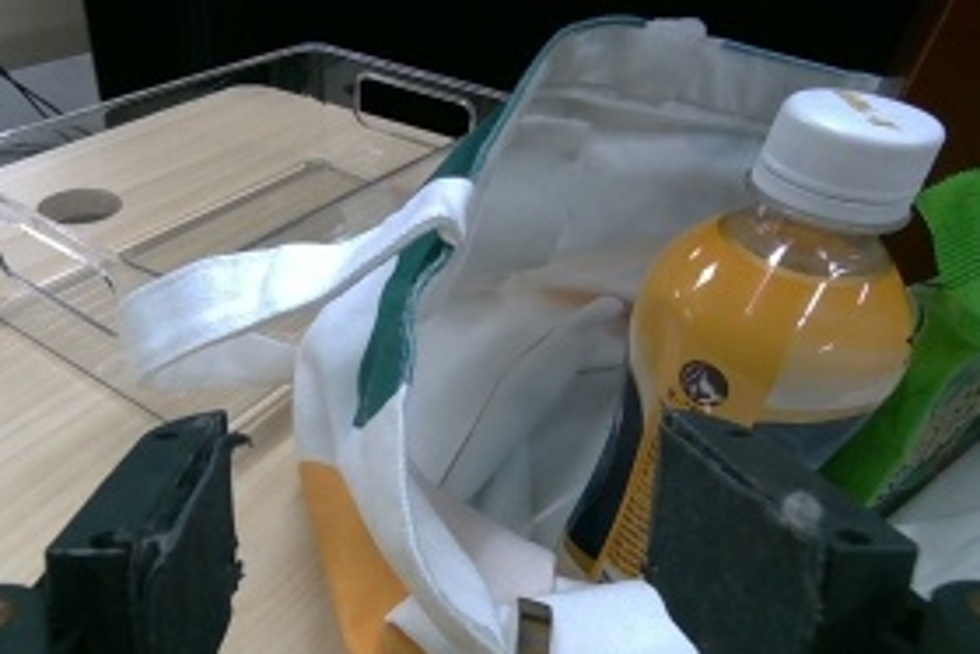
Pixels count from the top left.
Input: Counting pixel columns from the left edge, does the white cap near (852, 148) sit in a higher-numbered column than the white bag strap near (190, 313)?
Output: Yes
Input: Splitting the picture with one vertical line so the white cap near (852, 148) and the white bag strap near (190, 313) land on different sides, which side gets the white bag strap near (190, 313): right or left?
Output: Left
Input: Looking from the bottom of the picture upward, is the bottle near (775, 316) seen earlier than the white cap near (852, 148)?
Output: Yes
